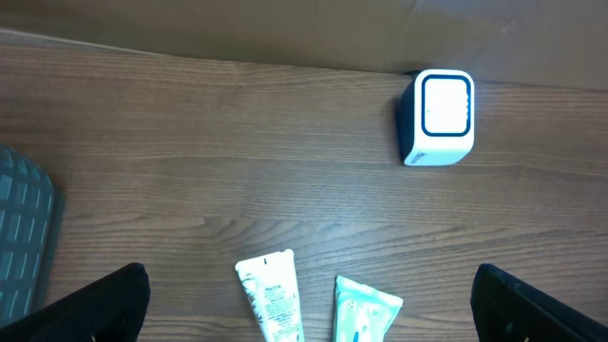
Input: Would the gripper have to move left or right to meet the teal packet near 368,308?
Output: right
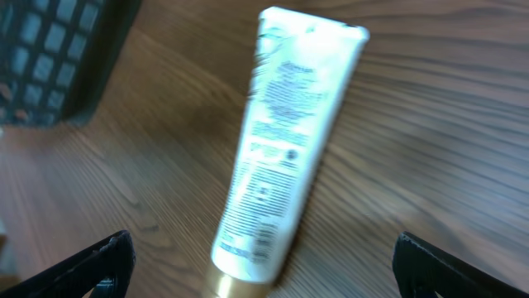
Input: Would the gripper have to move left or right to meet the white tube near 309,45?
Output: right
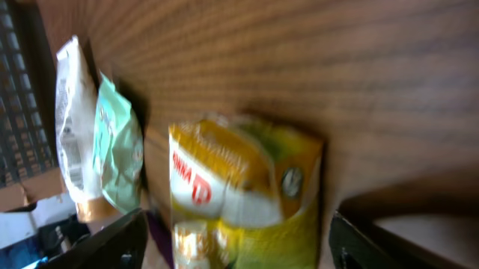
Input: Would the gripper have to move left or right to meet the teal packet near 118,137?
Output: left
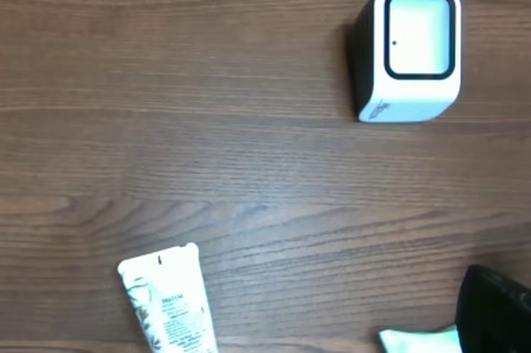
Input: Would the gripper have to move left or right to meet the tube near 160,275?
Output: left
